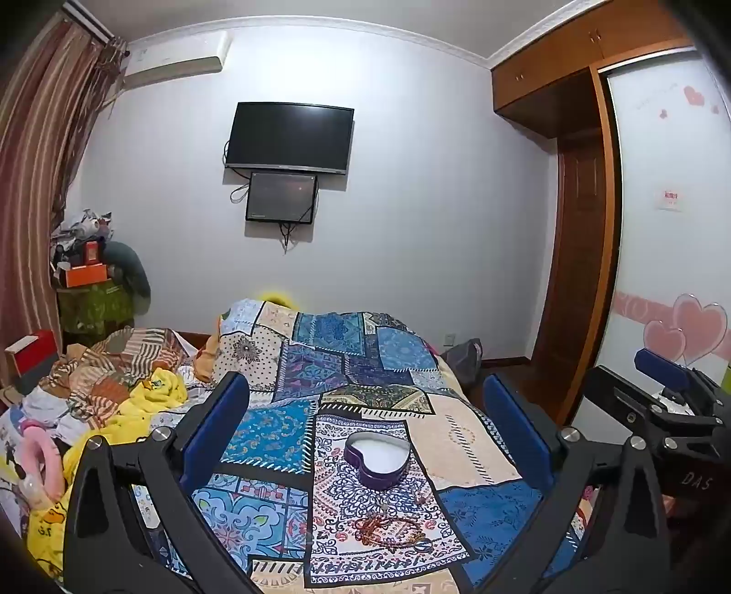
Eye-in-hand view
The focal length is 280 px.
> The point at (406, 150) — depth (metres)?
1.62m
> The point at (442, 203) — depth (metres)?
1.74m
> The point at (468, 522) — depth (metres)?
0.24m
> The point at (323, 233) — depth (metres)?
1.64m
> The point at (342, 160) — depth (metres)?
1.50m
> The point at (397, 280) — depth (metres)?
1.80m
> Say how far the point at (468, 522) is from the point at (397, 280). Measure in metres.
1.61m
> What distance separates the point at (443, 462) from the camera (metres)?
0.39m
